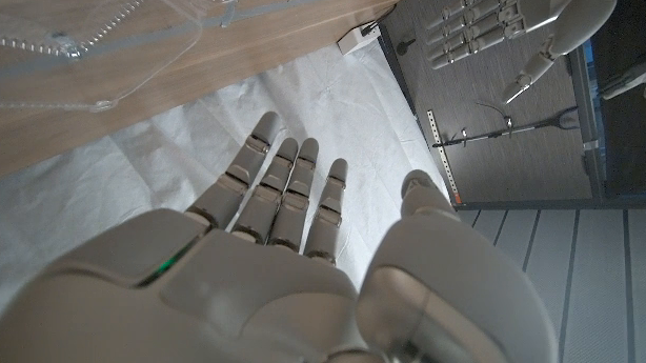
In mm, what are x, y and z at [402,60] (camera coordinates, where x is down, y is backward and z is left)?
(-932, -2004, -662)

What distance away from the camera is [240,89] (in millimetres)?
603

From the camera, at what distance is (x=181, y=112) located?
51.1 cm

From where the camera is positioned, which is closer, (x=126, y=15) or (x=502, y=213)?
(x=126, y=15)

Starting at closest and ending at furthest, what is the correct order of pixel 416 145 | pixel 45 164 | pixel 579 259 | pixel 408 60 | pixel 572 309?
pixel 45 164 < pixel 416 145 < pixel 572 309 < pixel 579 259 < pixel 408 60

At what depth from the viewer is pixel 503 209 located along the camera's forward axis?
200.4 cm

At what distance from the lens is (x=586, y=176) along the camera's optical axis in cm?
159.5

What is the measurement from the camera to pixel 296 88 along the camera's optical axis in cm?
68.8

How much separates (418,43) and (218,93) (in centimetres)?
181.6

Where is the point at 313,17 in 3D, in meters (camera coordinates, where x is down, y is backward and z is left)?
(-0.300, -0.473, 0.020)

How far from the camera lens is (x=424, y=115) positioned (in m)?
2.079

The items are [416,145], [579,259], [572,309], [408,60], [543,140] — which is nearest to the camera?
[416,145]

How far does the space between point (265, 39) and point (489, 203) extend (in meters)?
2.315

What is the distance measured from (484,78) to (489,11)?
167.9 cm

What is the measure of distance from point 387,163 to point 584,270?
1.431 m

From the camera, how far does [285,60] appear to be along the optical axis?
0.649 meters

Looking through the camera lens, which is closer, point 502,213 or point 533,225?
point 533,225

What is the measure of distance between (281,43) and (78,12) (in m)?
0.379

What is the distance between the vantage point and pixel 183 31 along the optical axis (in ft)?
0.905

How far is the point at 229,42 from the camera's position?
14.57 inches

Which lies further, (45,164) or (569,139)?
(569,139)

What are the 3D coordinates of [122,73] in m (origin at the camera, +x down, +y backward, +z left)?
(-0.121, -0.280, 0.243)

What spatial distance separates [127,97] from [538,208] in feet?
8.142
